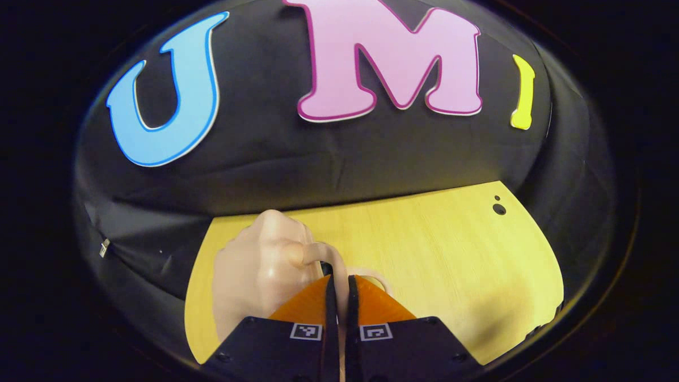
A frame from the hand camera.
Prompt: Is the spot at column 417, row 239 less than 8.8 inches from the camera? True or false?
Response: false

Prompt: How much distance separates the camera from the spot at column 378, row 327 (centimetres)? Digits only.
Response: 6.0

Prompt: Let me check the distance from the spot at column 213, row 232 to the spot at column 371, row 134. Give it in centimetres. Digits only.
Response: 61.0

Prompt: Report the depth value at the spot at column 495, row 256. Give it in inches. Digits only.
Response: 13.2

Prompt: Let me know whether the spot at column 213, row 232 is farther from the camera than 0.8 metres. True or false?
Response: false

